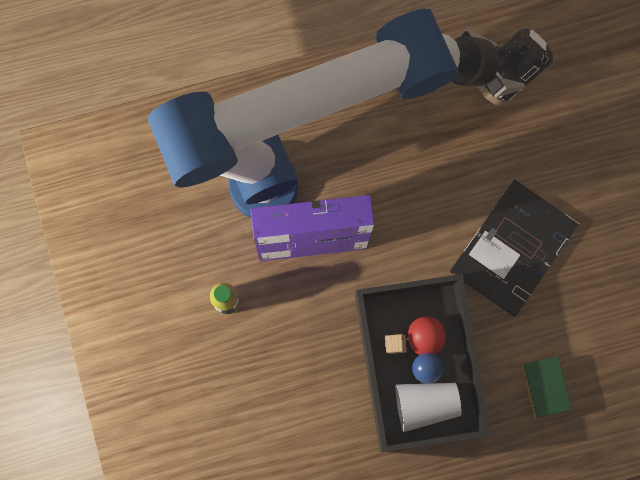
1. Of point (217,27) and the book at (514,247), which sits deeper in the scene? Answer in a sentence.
Point (217,27) lies farther out.
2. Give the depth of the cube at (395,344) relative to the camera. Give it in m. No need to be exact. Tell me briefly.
2.1 meters or so.
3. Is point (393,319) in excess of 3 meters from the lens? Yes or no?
No.
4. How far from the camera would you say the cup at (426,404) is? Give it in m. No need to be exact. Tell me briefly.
About 2.1 meters.
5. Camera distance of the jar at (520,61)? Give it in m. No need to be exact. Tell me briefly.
Around 2.1 meters.
